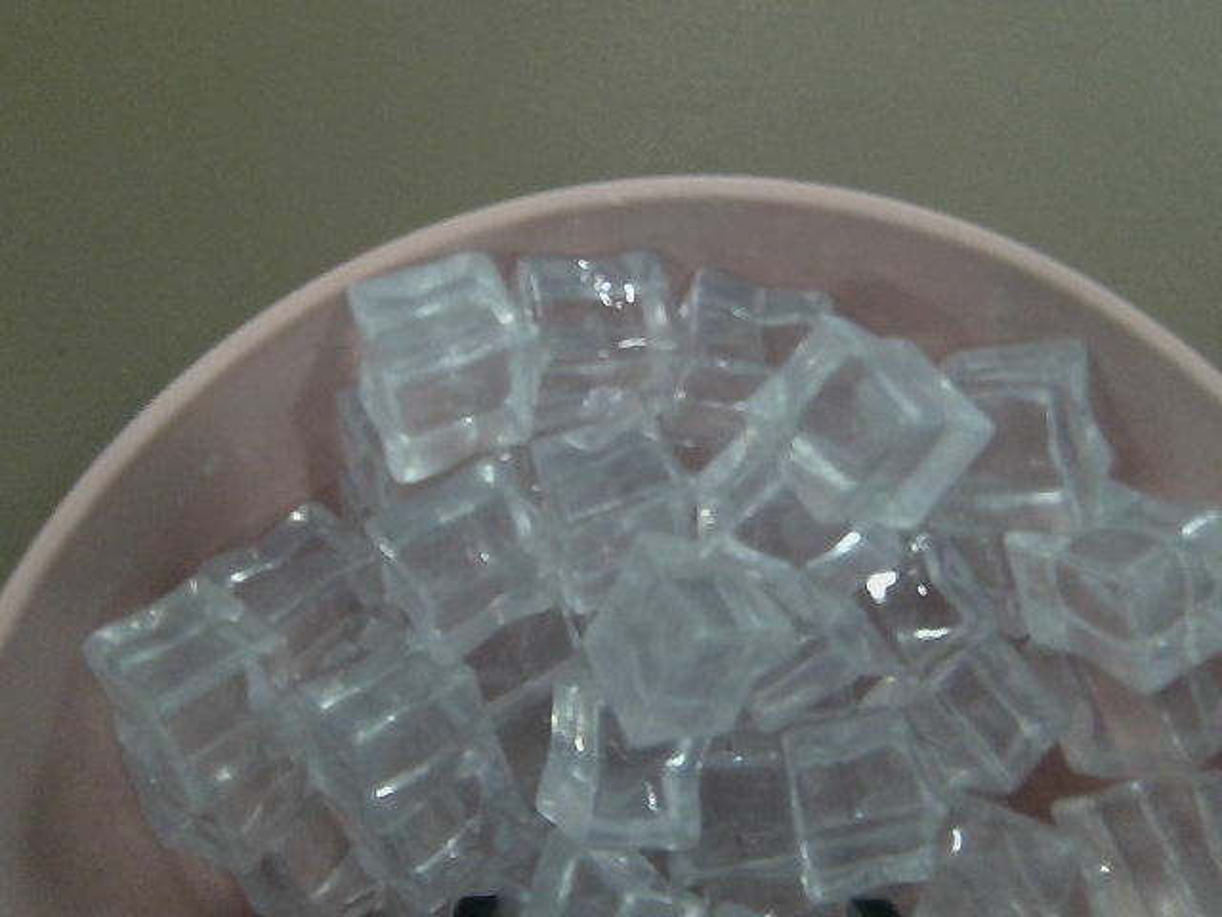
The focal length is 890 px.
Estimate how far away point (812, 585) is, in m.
0.151
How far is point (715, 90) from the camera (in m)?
0.236
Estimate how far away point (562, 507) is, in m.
0.151
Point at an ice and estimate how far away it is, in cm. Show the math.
Location: (451, 342)
Edges: (421, 266), (474, 455)
Apparent size = sqrt((474 - 421)^2 + (455 - 266)^2) = 196 px
Actual size ≈ 3.3 cm
Distance = focal length * actual size / apparent size = 890 * 3.3 / 196 = 15.0 cm
